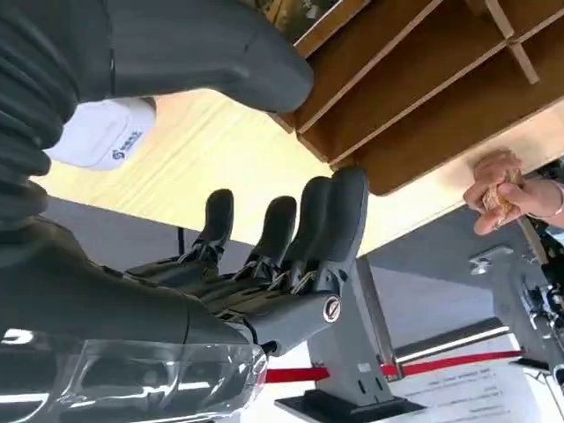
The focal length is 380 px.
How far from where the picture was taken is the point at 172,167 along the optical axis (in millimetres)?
384

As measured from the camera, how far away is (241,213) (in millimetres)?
488

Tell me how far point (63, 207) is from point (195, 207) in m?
1.360

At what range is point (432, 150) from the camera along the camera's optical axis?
0.636 feet

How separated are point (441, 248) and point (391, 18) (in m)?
3.076

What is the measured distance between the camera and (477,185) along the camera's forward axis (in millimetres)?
468

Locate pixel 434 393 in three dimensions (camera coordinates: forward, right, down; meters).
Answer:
(6.912, 2.872, 3.422)

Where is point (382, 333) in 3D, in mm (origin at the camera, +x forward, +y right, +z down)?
(1936, 519, 633)

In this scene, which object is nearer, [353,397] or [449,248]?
[353,397]

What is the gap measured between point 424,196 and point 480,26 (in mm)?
398

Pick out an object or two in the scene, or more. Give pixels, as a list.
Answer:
- divider box (461, 78)
- patterned card (299, 13)

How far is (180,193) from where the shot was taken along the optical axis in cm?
42.4

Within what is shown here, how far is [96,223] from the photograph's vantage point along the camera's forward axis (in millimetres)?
1706

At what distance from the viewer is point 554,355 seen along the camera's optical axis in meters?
1.667

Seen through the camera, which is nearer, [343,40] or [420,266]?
[343,40]

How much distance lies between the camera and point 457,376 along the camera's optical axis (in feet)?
22.051

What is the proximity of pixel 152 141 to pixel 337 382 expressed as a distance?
122.4 centimetres

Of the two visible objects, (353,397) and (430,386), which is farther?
(430,386)
